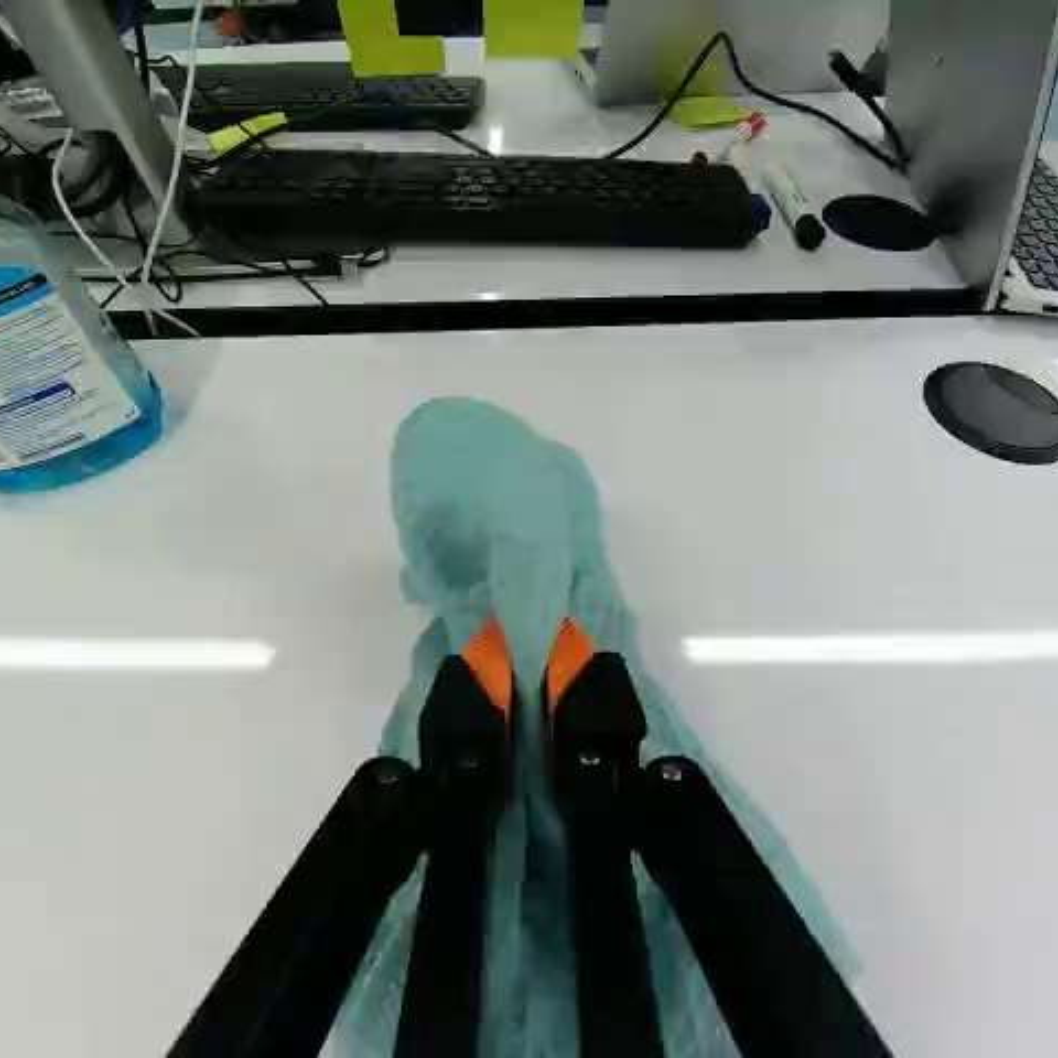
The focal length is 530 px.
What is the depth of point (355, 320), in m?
0.38
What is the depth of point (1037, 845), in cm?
19.6
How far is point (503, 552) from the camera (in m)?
0.15
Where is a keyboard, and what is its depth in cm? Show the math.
Location: (320, 98)
Endpoints: (192, 97), (481, 94)
Span in pixels = sqrt((481 - 192)**2 + (97 - 94)**2) = 289 px
Actual span ~ 30.9 cm
Distance = focal length * actual span / span in pixels = 530 * 30.9 / 289 = 56.7 cm
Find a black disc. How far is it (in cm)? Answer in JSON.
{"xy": [986, 406], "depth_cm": 32.5}
